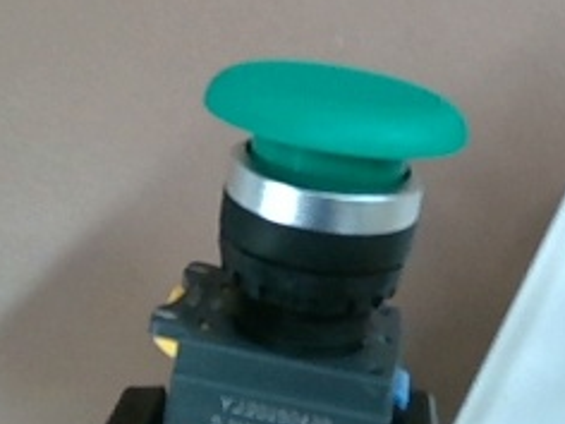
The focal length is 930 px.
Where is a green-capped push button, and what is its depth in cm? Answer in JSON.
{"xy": [331, 128], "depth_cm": 13.3}
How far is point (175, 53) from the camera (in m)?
0.34
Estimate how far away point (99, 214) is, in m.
0.36
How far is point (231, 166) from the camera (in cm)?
13.9
